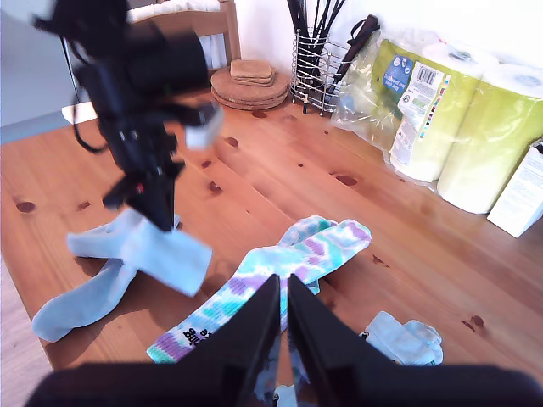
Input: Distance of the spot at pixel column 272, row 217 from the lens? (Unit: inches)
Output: 24.2in.
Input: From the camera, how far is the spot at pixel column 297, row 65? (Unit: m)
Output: 0.878m.
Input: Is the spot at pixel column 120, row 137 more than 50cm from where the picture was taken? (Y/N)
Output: N.
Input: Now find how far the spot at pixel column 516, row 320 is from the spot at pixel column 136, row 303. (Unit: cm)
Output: 48.7cm.
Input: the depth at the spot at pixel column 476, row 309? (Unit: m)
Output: 0.509m.
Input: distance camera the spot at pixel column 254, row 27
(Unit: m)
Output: 1.051m.
